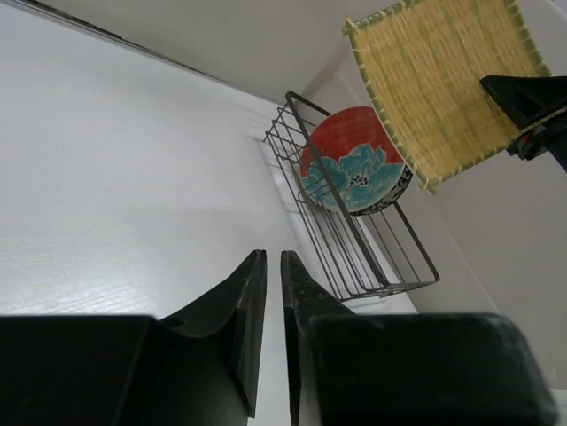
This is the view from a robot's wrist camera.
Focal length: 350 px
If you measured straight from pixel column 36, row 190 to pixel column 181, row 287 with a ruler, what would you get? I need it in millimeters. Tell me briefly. Taking depth into account, pixel column 36, row 190 and pixel column 181, row 287 are 167 mm apart.
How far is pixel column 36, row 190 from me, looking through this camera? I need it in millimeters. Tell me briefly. From the lens, pixel column 36, row 190 is about 324 mm away.
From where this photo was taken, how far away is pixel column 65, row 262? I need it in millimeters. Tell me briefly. In this image, the depth of pixel column 65, row 262 is roughly 306 mm.
